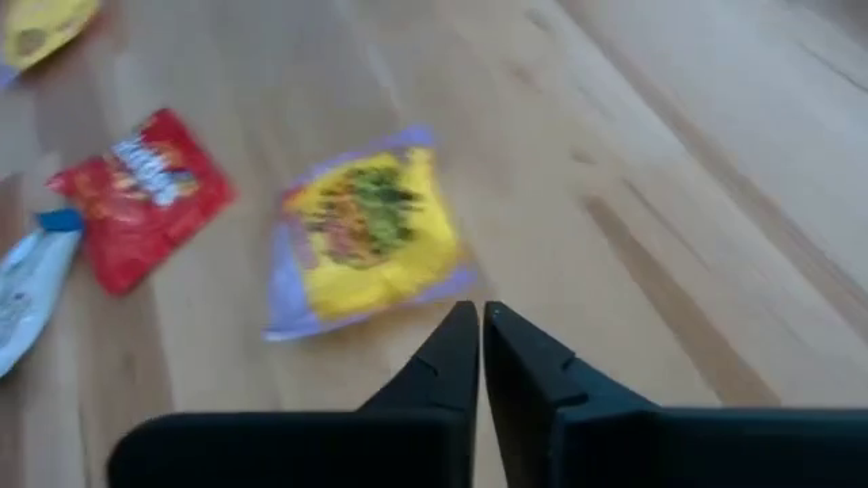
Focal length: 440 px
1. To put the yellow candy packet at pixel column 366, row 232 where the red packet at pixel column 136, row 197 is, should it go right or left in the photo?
left
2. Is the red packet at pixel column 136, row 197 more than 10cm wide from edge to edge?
nope
